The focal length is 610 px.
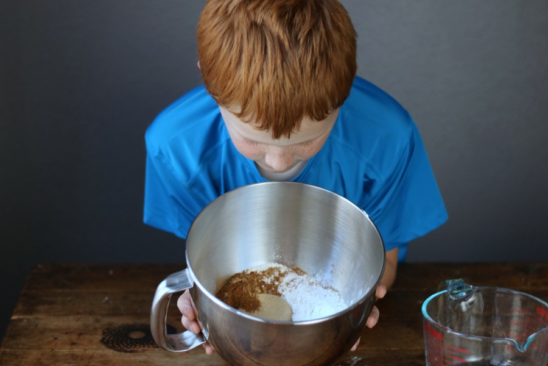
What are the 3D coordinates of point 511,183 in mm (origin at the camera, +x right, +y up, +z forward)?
(579, -1, 1490)

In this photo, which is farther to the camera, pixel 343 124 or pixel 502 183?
pixel 502 183

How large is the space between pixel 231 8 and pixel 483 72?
834 mm

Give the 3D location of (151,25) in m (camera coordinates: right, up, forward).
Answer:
(-0.24, 0.31, 1.21)

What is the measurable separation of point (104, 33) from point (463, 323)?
34.1 inches

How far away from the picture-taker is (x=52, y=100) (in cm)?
128

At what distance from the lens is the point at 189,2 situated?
1.20m

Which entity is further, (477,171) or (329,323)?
(477,171)

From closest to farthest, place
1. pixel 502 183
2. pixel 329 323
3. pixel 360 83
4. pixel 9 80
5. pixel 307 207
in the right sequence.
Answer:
1. pixel 329 323
2. pixel 307 207
3. pixel 360 83
4. pixel 9 80
5. pixel 502 183

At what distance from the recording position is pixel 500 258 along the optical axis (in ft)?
5.25

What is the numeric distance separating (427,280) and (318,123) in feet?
1.38

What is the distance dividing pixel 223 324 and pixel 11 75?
2.90ft

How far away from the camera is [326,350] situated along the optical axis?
621 millimetres

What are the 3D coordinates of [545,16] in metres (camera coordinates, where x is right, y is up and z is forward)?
(0.57, 0.35, 1.28)

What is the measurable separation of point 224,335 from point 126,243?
93 cm

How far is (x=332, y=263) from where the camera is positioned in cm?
81

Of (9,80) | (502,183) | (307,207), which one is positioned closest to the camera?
(307,207)

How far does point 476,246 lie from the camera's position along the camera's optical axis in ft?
5.19

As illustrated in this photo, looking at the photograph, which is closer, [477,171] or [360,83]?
[360,83]

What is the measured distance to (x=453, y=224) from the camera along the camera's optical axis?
155 cm

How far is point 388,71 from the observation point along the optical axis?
4.32 ft

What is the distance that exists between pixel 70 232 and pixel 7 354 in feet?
2.07

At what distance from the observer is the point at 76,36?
3.98ft
